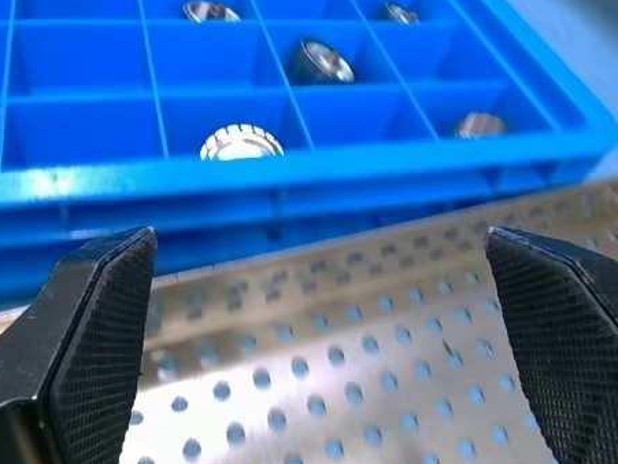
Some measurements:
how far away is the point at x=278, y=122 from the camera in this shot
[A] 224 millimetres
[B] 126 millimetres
[A] 224 millimetres
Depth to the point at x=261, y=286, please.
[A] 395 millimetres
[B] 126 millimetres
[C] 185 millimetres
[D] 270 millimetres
[C] 185 millimetres
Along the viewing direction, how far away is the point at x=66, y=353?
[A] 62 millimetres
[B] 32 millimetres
[A] 62 millimetres
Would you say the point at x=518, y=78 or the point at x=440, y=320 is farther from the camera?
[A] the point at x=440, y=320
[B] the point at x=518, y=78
[B] the point at x=518, y=78
